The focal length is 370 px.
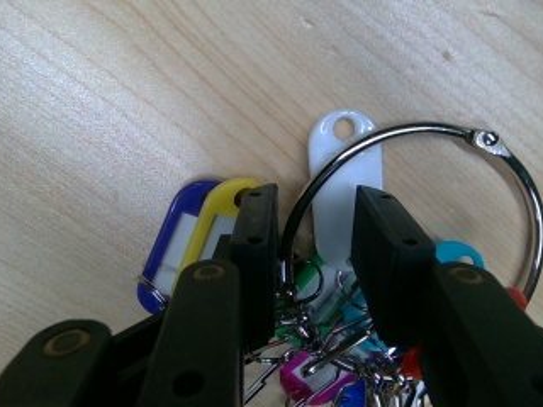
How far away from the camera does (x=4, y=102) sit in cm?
10.0

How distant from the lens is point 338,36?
3.88 inches

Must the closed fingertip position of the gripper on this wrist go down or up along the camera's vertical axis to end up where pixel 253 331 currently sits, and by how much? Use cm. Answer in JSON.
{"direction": "down", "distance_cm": 1.8}

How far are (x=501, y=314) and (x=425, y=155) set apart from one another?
0.201ft

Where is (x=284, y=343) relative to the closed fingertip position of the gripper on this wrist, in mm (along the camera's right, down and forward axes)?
(-9, 36, 6)

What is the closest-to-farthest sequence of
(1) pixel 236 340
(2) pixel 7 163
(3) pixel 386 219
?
(1) pixel 236 340 < (3) pixel 386 219 < (2) pixel 7 163

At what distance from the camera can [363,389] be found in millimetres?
125

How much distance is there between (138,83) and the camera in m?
0.100

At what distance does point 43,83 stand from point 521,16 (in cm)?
13.1

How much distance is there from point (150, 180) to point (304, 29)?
0.060 m

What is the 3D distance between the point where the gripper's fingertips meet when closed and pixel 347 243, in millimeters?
16

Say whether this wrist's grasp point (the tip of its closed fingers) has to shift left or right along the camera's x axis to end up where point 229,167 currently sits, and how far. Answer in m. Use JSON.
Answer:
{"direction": "left", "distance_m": 0.025}

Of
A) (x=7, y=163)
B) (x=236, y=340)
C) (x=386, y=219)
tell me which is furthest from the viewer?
(x=7, y=163)

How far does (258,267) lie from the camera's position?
0.238 feet

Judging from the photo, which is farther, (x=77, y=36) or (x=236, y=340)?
(x=77, y=36)

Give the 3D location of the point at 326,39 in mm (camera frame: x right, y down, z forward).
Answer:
(15, -44, 99)

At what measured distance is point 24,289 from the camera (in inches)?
4.59

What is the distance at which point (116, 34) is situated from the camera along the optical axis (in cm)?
9.6

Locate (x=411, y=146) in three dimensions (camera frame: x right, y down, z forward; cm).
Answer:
(4.2, -1.7, 10.9)

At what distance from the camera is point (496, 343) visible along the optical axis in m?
0.052

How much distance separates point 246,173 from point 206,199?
15 millimetres

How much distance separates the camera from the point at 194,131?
0.104m

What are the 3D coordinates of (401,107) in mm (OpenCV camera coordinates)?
(38, -28, 105)

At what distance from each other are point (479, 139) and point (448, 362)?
71 mm

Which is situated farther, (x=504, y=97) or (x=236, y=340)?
(x=504, y=97)

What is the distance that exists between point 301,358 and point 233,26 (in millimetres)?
102

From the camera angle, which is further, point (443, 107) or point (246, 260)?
point (443, 107)
